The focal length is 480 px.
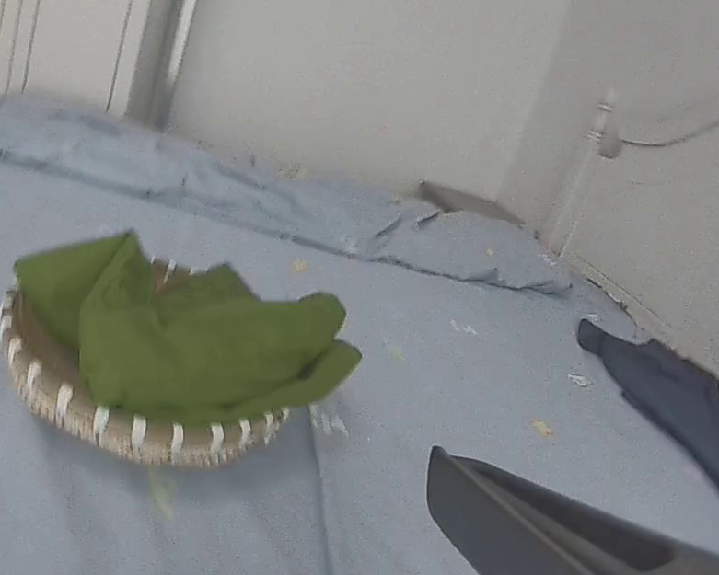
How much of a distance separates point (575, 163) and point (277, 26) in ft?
4.053

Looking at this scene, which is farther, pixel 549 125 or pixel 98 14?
pixel 549 125

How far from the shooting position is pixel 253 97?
1.782 meters

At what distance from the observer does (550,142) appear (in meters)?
1.966

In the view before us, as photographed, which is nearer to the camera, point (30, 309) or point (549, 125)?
point (30, 309)

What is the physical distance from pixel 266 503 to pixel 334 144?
1.753 meters

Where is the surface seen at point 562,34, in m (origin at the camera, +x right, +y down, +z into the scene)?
(0.939, -1.051, 1.926)

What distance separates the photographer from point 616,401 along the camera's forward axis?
0.834 m

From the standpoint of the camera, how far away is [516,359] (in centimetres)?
83.4

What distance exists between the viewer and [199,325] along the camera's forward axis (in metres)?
0.344

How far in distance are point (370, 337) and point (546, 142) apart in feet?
5.355

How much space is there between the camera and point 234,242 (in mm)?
822

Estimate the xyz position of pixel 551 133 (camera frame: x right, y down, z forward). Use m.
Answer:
(0.826, -0.610, 1.953)

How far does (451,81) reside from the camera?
77.10 inches

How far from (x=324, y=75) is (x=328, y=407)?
5.304 feet

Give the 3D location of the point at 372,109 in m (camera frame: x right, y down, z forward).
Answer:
(0.075, -0.727, 1.928)

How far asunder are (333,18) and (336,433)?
67.46 inches

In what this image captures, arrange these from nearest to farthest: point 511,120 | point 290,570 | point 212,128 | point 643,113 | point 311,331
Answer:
point 290,570, point 311,331, point 643,113, point 212,128, point 511,120

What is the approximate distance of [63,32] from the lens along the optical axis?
1072mm

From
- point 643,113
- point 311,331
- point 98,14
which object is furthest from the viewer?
point 643,113

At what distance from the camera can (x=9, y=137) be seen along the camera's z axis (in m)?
0.759

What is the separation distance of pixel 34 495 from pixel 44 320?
0.147m

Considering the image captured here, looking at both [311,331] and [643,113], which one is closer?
[311,331]
